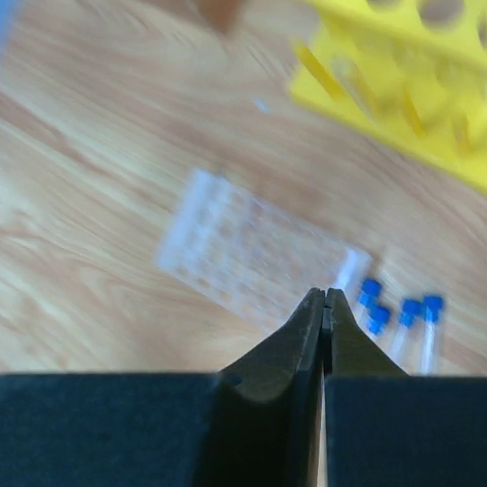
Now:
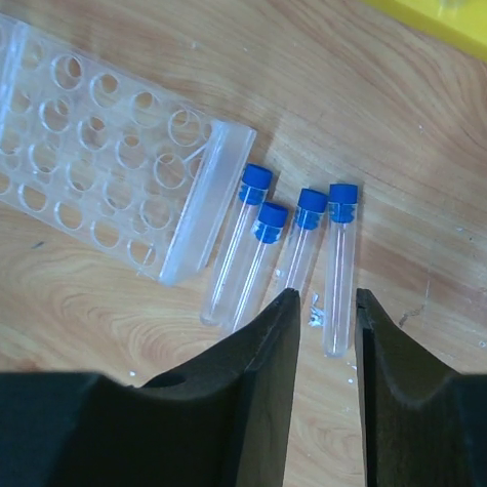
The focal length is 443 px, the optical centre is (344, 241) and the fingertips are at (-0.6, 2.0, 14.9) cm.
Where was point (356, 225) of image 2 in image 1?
[441, 326]
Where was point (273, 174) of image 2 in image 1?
[381, 286]
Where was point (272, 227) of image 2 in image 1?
[380, 323]
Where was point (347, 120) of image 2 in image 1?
[435, 251]
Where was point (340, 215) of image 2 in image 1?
[430, 318]
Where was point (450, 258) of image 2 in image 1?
out of view
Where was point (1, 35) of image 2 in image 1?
[219, 190]
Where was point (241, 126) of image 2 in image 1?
[361, 252]
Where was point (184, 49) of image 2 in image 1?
[326, 200]
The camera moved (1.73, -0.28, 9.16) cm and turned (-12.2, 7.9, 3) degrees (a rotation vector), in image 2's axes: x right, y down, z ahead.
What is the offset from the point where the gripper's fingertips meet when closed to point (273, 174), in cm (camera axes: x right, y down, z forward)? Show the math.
Same point in image 1: (381, 286)
Lens distortion: small
With the camera's turn undone = (381, 286) rotated by (12.2, -7.9, -3) degrees = (319, 191)
Shift in x = 319 - 273 = 46 px
Pixels from centre = 319 - 344 = -25 px
Depth = (focal length · move right - pixels from centre · move ahead) / shift = (443 · 1.73 - (-25) · 9.16) / 46 = (766.39 - (-229)) / 46 = 995.39 / 46 = 21.6 cm
Right of the camera = (x - centre x) · depth / focal length = (273 - 344) · 21.6 / 443 = -3.5 cm
Down from the camera = (y - centre y) · depth / focal length = (174 - 241) · 21.6 / 443 = -3.3 cm
From the fingertips = (right, down, depth) - fingertips = (-3.5, -3.3, 21.6) - (-0.6, 2.0, 14.9) = (-2.9, -5.3, 6.7) cm
Between the fingers? no
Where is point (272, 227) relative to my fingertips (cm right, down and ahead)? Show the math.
Same point in image 1: (380, 323)
Lens distortion: small
With the camera's turn undone = (380, 323) rotated by (12.2, -7.9, -3) degrees = (320, 227)
Shift in x = 320 - 272 = 48 px
Pixels from centre = 320 - 344 = -24 px
Depth = (focal length · move right - pixels from centre · move ahead) / shift = (443 · 1.73 - (-24) · 9.16) / 48 = (766.39 - (-219.84)) / 48 = 986.23 / 48 = 20.5 cm
Right of the camera = (x - centre x) · depth / focal length = (272 - 344) · 20.5 / 443 = -3.3 cm
Down from the camera = (y - centre y) · depth / focal length = (227 - 241) · 20.5 / 443 = -0.6 cm
From the fingertips = (right, down, depth) - fingertips = (-3.3, -0.6, 20.5) - (-0.6, 2.0, 14.9) = (-2.7, -2.6, 5.6) cm
Between the fingers? no
